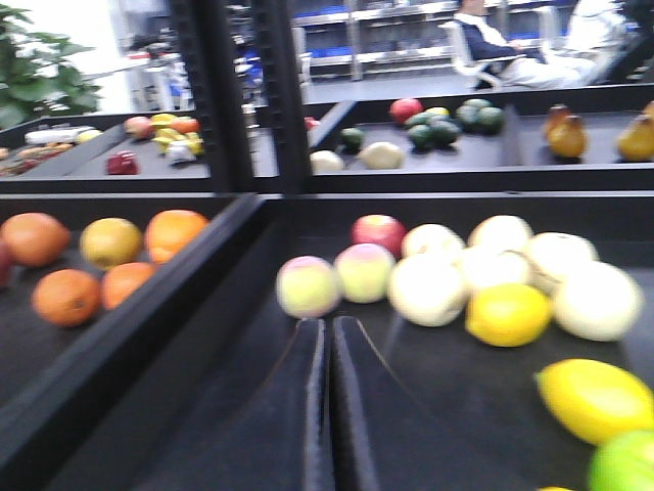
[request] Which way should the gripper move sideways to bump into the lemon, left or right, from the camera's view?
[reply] Right
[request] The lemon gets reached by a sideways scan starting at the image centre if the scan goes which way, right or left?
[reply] Right
